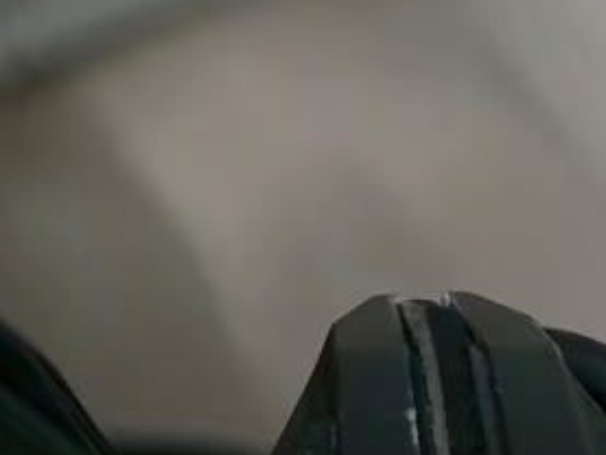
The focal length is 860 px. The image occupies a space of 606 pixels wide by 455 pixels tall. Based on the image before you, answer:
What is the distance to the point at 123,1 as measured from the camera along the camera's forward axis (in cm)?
22.0

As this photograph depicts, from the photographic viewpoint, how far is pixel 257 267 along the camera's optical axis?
18.2 centimetres

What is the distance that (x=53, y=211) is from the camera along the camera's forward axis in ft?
0.625

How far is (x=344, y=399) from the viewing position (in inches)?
2.68

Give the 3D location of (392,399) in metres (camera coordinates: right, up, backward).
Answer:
(0.007, -0.014, -0.068)

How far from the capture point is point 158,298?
0.582ft

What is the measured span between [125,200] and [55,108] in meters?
0.034

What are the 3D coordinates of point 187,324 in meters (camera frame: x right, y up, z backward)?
(-0.023, -0.020, -0.173)

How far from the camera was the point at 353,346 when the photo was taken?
0.246ft

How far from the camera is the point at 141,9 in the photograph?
22.4cm

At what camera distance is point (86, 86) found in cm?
21.3

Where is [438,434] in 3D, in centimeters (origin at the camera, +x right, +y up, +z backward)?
(1.0, -1.6, -6.5)

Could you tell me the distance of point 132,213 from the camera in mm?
191
